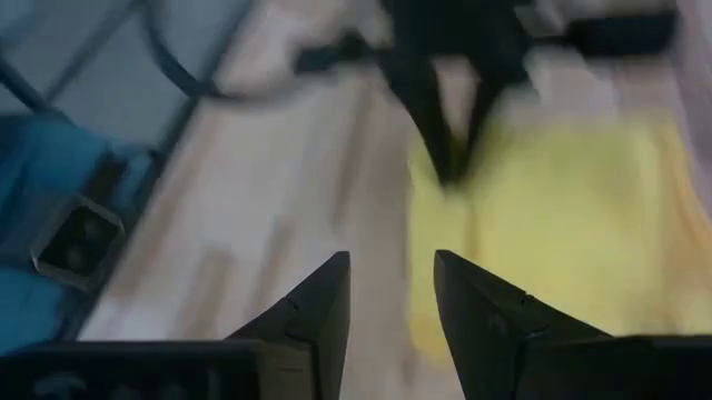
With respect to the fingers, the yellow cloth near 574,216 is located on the right.
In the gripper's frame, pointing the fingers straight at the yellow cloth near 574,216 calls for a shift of 12.7 centimetres to the right and 3.2 centimetres down.
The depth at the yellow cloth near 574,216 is 22.6 centimetres.
